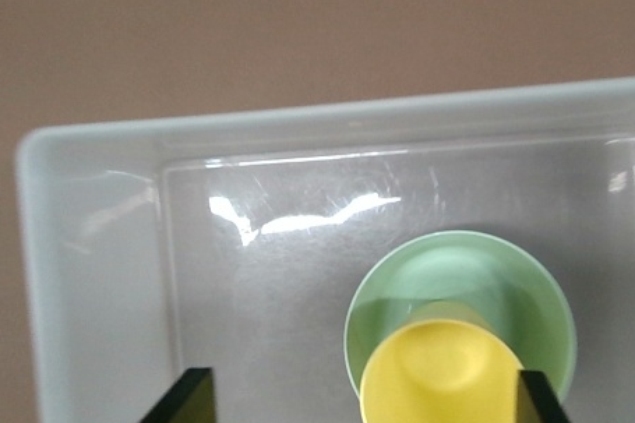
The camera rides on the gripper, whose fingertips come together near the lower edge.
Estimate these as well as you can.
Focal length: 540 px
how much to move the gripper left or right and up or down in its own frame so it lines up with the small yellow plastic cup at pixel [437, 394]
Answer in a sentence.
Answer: It's 31 millimetres to the right and 57 millimetres down in the gripper's frame.
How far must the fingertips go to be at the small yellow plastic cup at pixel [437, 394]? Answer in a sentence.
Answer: The Euclidean distance from the gripper fingertips to the small yellow plastic cup at pixel [437, 394] is 148 millimetres.
